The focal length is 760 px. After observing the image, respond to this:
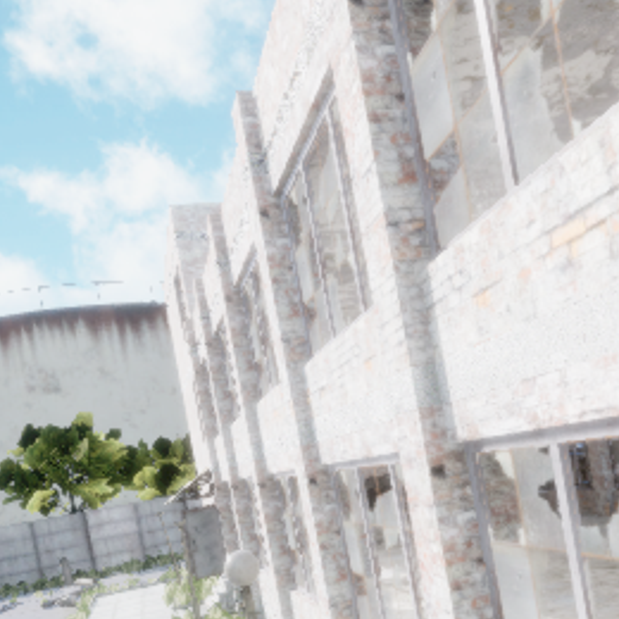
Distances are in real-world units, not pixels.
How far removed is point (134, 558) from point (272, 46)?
41.8m

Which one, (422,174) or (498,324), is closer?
(498,324)

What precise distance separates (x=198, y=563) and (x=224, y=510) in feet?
7.52

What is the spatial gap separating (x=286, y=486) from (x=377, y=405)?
746 cm

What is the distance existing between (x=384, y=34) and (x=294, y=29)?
98.2 inches

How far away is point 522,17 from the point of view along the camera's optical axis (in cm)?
772

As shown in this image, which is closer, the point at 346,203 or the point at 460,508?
the point at 460,508

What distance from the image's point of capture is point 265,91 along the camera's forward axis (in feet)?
33.1

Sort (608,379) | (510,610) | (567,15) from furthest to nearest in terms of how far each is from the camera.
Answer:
(567,15) → (510,610) → (608,379)

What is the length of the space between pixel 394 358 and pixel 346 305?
13673mm

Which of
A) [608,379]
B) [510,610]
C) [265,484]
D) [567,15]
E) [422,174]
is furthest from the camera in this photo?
[265,484]

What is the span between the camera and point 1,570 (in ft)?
145

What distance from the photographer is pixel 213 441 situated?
22889 mm

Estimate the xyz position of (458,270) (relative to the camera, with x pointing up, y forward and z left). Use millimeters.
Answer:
(226, 5140, -1006)

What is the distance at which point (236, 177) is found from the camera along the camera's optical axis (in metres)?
12.8

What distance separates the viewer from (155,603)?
91.5ft

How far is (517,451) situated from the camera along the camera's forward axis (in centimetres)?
2527

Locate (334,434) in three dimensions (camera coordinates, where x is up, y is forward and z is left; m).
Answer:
(-1.50, 8.84, -0.31)

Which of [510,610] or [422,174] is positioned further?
[422,174]

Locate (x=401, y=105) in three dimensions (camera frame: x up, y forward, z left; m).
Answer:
(1.44, 6.08, -0.72)

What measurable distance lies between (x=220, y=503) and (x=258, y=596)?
5.04m

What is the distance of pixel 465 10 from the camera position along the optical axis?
749 cm

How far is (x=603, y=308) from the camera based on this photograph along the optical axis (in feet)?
11.7
